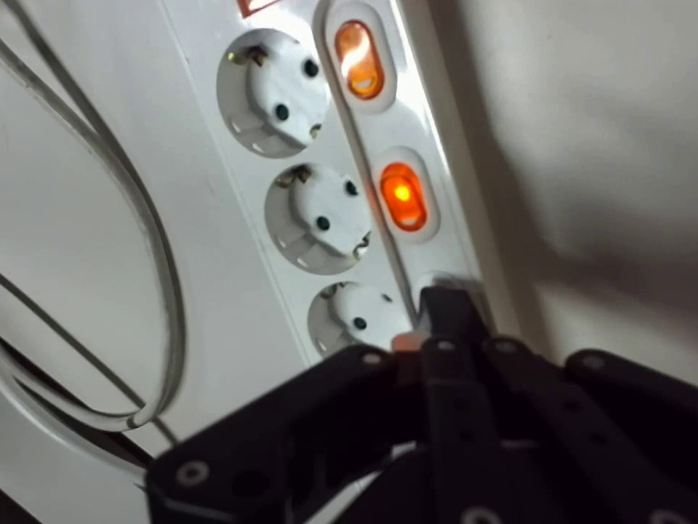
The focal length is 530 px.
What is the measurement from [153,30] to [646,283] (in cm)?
21.2

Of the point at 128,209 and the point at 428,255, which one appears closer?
the point at 428,255

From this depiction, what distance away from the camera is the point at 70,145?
26.1 centimetres

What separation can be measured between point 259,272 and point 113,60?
0.366 feet

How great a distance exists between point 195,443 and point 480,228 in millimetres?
115

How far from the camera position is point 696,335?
18.3cm

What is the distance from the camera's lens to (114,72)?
235 mm

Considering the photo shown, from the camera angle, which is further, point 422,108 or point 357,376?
point 422,108

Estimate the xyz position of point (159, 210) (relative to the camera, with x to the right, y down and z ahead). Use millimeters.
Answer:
(-91, -25, 256)

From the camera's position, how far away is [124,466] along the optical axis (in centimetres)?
30.0

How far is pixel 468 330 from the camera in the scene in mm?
139

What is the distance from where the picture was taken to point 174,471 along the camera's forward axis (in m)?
0.09

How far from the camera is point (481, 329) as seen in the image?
0.14 m

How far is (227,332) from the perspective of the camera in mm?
269

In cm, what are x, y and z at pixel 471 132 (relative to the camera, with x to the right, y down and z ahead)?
(4.3, -4.5, 18.6)

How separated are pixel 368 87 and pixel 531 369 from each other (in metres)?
0.09

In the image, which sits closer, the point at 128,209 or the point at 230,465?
the point at 230,465

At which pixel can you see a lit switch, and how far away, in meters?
(403, 196), 0.164 meters
